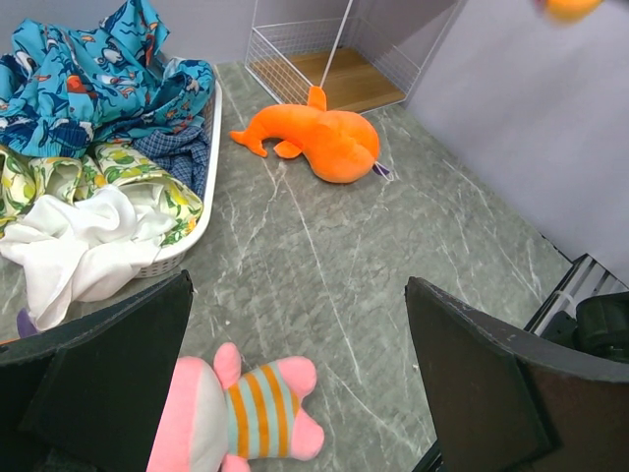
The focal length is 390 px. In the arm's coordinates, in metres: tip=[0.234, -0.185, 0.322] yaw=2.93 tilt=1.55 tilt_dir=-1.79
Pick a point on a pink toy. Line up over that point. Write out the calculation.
Pink toy: at (226, 418)
Spot straight below the gripper: (225, 422)
Error right in the picture ≈ 0.001 m
Error up in the picture ≈ 0.003 m
Picture right, in the arm's axes = (cos(yaw), sin(yaw)) = (cos(2.93), sin(2.93)) = (-0.978, 0.210)
Picture up, in the arm's axes = (-sin(yaw), cos(yaw)) = (-0.210, -0.978)
Move = error right × picture right + error up × picture up = 0.001 × (-0.978, 0.210) + 0.003 × (-0.210, -0.978) = (-0.002, -0.003) m
New position = tip + move = (0.234, -0.185) + (-0.002, -0.003) = (0.232, -0.188) m
Length of the move = √((-0.002)² + (-0.003)²) = 0.004 m
Lined up already (within 0.02 m)? 0.004 < 0.02, so yes
